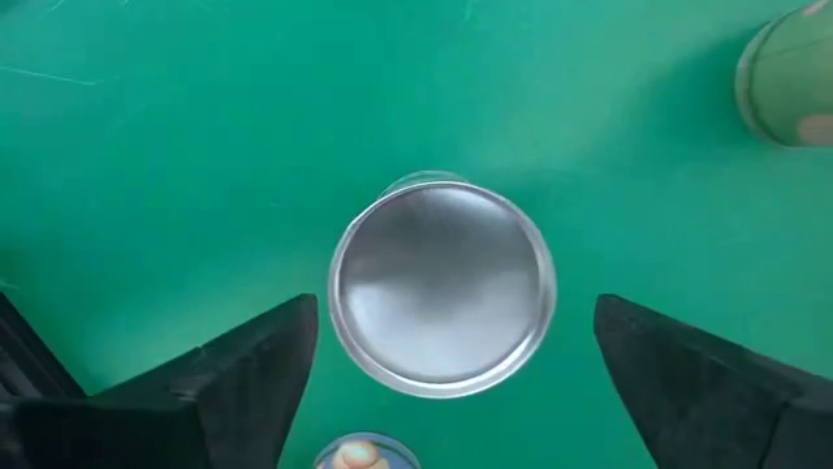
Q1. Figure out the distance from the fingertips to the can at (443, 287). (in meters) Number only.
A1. 0.010

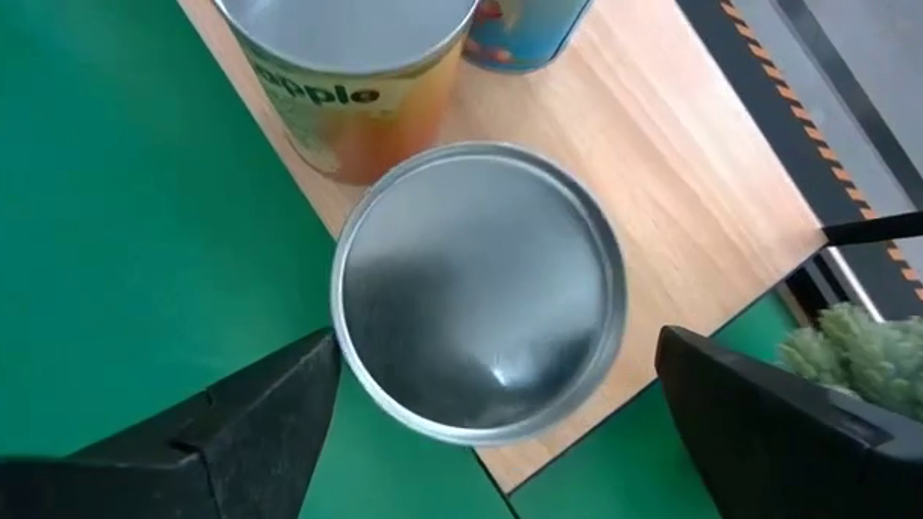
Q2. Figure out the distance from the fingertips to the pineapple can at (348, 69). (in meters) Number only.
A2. 0.073

